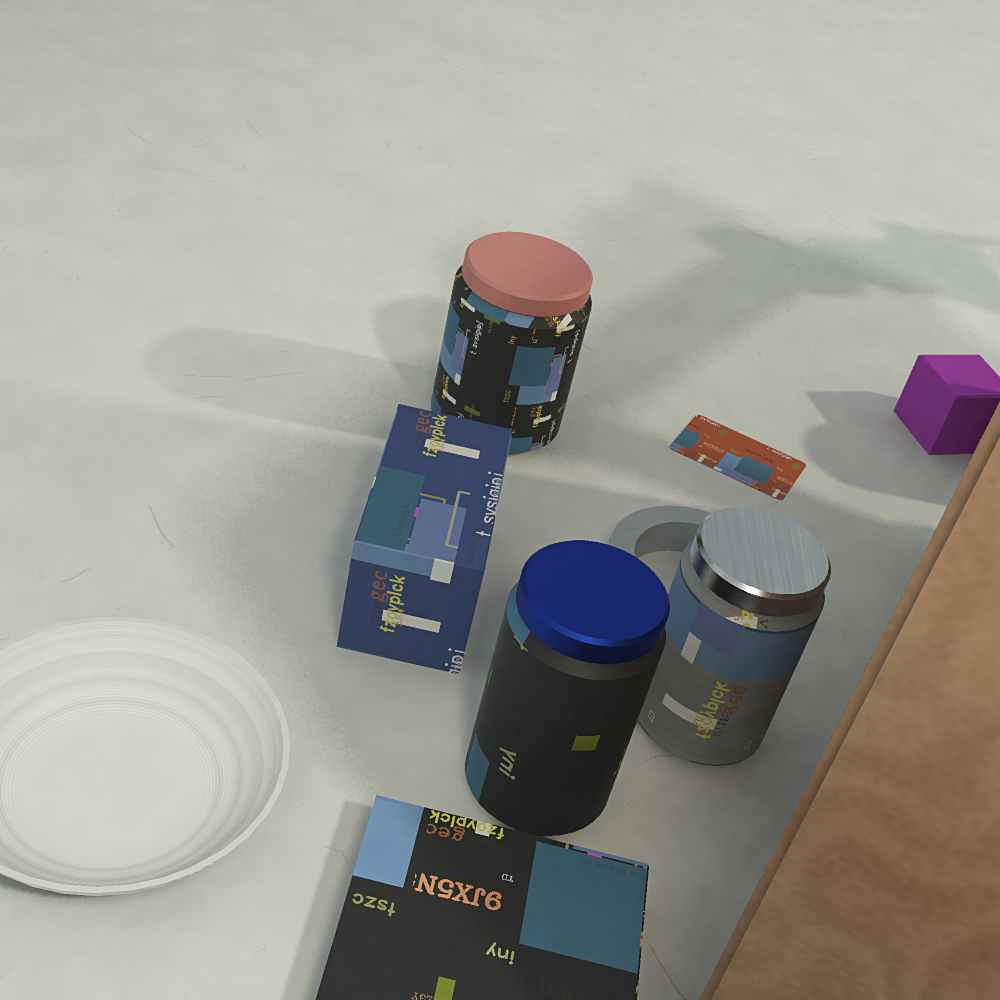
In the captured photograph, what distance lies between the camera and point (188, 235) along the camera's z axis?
3.492ft

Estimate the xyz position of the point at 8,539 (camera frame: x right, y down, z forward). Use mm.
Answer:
(-273, 22, 776)

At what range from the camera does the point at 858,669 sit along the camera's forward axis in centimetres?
82.6

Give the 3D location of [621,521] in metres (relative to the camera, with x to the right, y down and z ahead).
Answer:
(0.074, 0.013, 0.853)

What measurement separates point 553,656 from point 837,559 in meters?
0.35

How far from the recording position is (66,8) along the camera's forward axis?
1.35 m

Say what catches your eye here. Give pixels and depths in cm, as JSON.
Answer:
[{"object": "cube", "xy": [949, 402], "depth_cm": 99.4}, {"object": "card", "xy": [738, 457], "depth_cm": 97.2}]

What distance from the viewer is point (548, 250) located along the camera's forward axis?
895 mm

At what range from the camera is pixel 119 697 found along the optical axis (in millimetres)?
695

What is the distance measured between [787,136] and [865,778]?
115.7 centimetres

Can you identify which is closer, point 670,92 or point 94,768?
point 94,768

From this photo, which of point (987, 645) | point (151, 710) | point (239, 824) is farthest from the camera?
point (151, 710)

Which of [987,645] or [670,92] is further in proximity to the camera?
[670,92]

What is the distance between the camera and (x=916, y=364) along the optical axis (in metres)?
1.03

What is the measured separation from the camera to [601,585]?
63.1 cm

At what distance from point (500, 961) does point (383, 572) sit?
0.21 meters

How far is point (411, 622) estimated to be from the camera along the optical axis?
2.432 ft

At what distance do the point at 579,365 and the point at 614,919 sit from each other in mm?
496
